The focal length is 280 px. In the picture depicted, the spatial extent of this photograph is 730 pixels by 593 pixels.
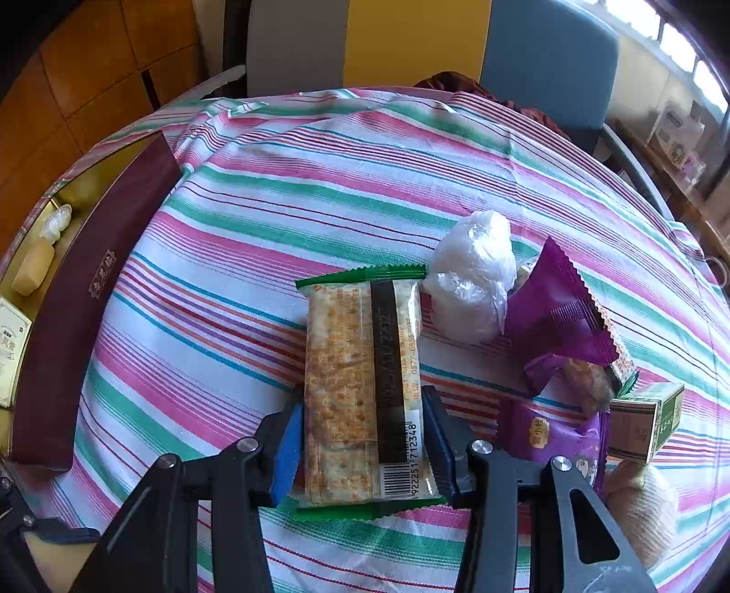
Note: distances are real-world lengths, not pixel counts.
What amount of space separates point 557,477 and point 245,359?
0.14 meters

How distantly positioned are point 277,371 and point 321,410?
3.8 cm

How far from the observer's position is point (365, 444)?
0.09 m

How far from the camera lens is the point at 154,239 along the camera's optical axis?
0.494 ft

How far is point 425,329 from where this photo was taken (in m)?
0.14

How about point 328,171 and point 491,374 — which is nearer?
point 491,374

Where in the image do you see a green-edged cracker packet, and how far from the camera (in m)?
(360, 388), 0.101 m

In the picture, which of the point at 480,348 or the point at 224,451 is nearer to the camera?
the point at 224,451

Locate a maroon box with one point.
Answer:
(91,297)

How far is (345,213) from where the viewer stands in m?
0.17

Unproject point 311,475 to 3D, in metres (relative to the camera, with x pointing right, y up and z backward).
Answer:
(-0.019, -0.058, -0.091)

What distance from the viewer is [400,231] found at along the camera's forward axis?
166mm

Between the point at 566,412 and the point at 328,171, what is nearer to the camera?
the point at 566,412

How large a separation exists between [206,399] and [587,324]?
0.17m

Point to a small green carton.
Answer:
[647,419]

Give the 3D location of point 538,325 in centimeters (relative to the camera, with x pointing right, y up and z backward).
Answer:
(7.1, -0.2, -9.8)

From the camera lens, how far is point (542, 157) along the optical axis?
21.5 centimetres

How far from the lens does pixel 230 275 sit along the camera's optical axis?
0.492 feet

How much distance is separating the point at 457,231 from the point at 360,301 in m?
0.06

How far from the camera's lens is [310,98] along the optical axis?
0.807 feet
